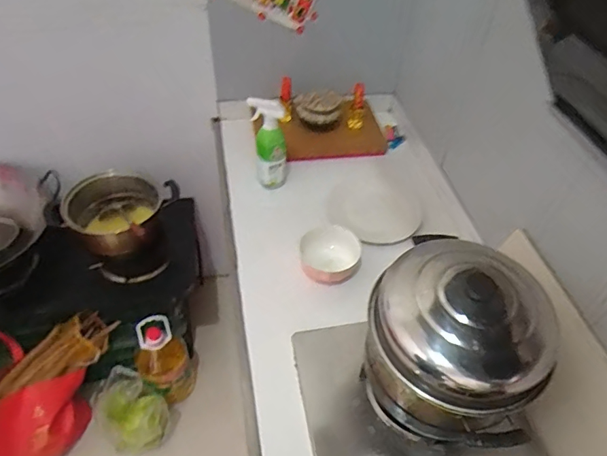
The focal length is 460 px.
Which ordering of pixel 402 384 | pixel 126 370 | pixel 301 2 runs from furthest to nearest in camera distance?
pixel 126 370 > pixel 301 2 > pixel 402 384

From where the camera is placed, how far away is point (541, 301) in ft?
2.068

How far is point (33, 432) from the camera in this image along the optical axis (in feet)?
4.247

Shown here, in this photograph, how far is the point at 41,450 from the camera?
131.4 centimetres

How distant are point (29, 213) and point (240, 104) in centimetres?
65.6

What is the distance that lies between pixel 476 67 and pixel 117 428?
1.428 m

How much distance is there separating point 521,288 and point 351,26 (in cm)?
91.6

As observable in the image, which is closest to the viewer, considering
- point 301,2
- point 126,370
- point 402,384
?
point 402,384

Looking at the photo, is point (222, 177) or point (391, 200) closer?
point (391, 200)

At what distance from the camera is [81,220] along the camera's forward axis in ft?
4.032

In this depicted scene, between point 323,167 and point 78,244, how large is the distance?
2.224 feet

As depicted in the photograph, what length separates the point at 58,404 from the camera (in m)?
1.320

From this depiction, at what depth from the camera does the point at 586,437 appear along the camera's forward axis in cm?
66.4

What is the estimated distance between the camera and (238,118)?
4.612 feet

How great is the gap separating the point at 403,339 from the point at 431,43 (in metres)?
0.968

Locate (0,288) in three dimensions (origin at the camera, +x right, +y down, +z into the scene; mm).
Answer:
(-800, 163, 1252)

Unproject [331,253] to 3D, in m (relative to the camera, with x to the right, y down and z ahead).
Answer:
(0.063, 0.056, 0.999)

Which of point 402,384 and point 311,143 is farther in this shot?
point 311,143

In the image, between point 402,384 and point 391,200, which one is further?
point 391,200

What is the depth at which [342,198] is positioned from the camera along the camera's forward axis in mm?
1194

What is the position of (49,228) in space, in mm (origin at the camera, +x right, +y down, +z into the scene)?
(-636, 2, 1188)

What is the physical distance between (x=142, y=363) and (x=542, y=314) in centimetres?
116.9

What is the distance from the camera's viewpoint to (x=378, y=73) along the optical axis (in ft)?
4.541
